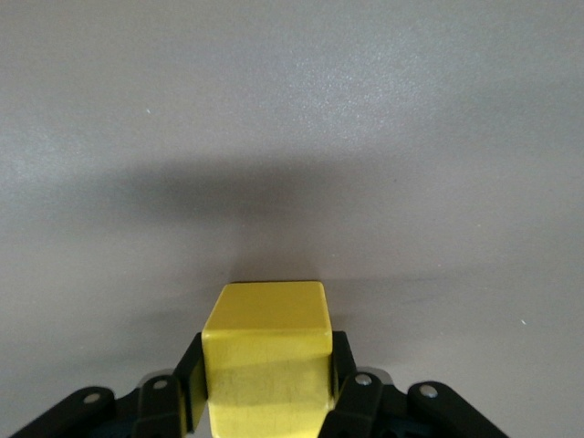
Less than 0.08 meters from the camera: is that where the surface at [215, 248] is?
No.
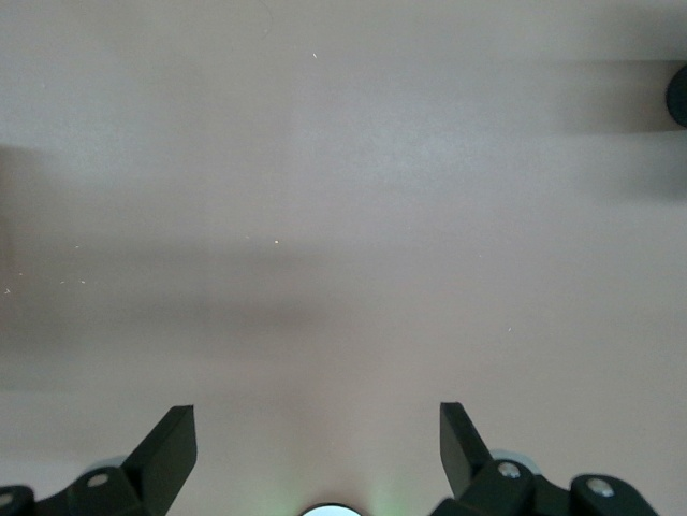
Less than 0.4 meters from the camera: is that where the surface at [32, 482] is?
No.
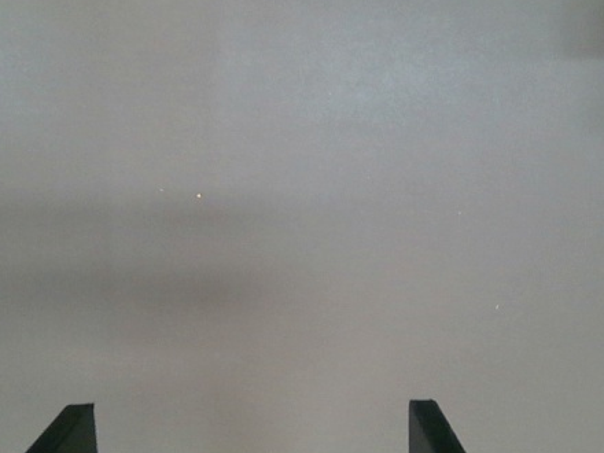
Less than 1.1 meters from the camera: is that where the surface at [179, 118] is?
Yes.
